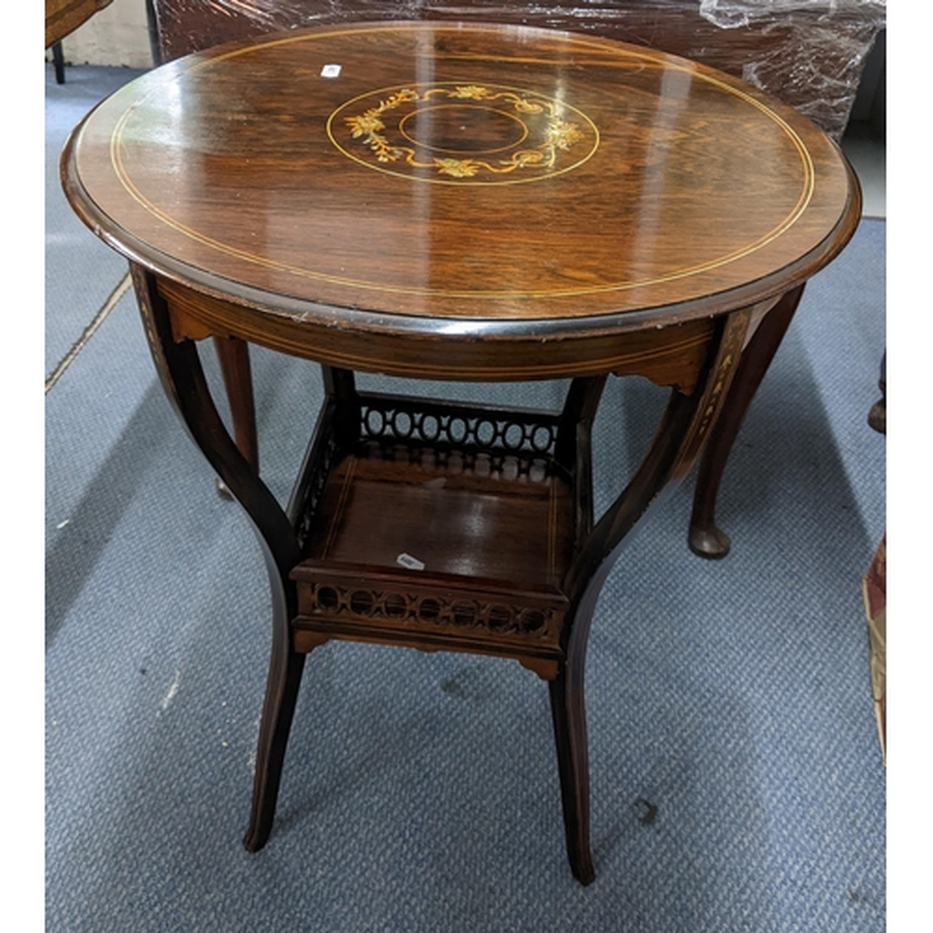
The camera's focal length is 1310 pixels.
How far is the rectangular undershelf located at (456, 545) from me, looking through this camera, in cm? About 142 centimeters
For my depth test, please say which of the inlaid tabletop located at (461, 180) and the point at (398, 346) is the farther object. The inlaid tabletop located at (461, 180)
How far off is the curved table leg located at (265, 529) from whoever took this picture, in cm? About 125 centimeters
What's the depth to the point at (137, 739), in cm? About 151 centimeters
